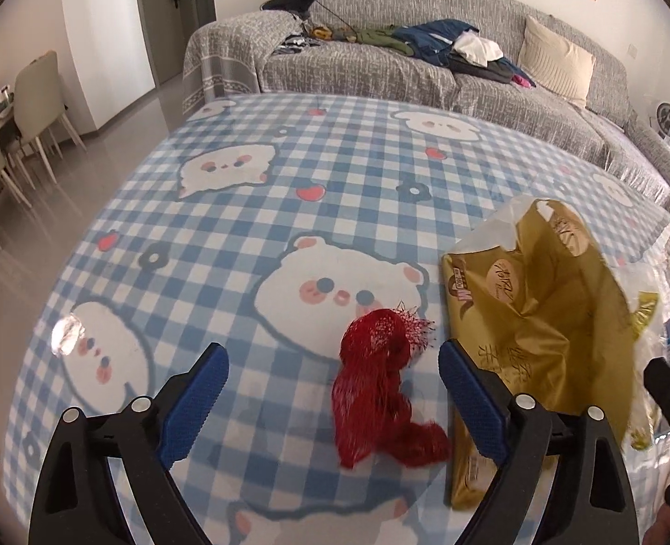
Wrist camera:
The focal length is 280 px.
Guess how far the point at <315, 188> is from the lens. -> 22.6 cm
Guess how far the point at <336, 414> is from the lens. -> 10.1 cm
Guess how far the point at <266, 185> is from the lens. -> 22.8 cm
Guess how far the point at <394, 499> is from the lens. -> 10.2 cm
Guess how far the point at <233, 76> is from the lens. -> 73.7 cm
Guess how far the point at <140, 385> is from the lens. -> 12.9 cm
